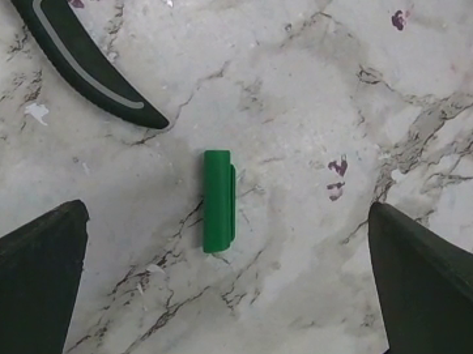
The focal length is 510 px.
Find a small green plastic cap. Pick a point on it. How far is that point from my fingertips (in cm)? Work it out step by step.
Where the fingertips would meet: at (226, 215), depth ≈ 14.9 cm
Small green plastic cap: at (221, 175), depth ≈ 20.9 cm
Ahead = object depth − fingertip depth = 20.9 − 14.9 = 6.0 cm
Right of the fingertips ≈ -0.5 cm
Down from the fingertips ≈ -0.8 cm
Distance = √(ahead² + right² + down²) = √(6.0² + (-0.5)² + (-0.8)²) = 6.1 cm
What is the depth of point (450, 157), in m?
0.27
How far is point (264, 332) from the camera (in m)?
0.23
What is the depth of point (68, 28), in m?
0.19
